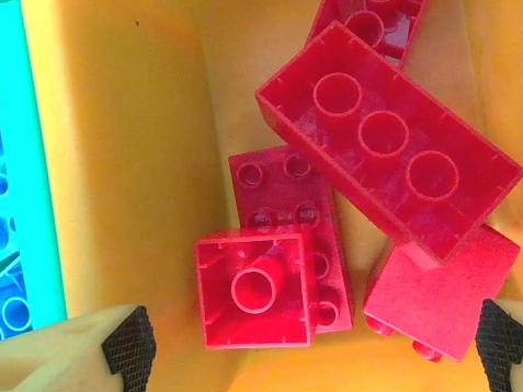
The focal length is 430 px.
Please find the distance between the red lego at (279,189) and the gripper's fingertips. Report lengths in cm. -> about 6.0 cm
